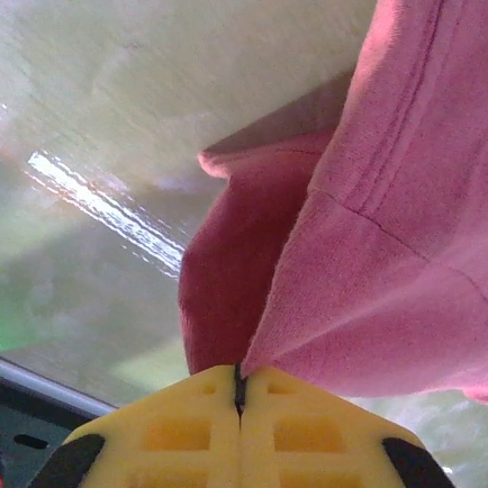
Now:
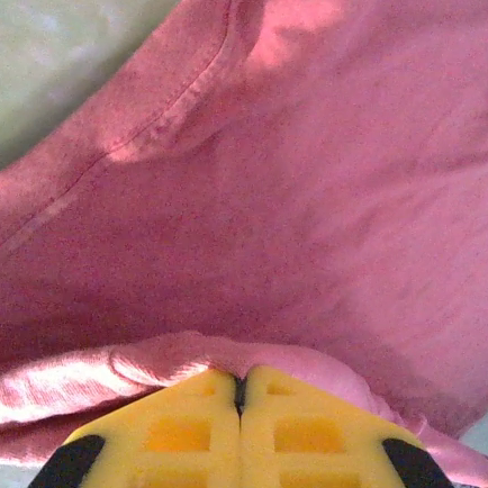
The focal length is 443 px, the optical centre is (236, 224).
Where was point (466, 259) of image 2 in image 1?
out of view
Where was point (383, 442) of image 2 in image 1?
on the gripper
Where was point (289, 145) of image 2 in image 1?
out of view
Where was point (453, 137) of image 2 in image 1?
out of view
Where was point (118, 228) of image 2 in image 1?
out of view
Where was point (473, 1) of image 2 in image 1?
out of view
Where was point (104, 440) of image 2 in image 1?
on the gripper
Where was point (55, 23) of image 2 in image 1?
out of view
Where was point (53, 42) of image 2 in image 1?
out of view
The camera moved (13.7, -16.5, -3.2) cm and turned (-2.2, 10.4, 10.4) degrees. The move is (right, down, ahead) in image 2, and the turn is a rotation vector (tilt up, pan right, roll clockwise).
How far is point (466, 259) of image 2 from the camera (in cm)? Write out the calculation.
Match in image 1: out of view, so can't triangulate
Estimated depth ≈ 34.1 cm
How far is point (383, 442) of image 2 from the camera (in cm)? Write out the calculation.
Match in image 1: it moves with the camera, so can't triangulate
Estimated depth ≈ 6.2 cm
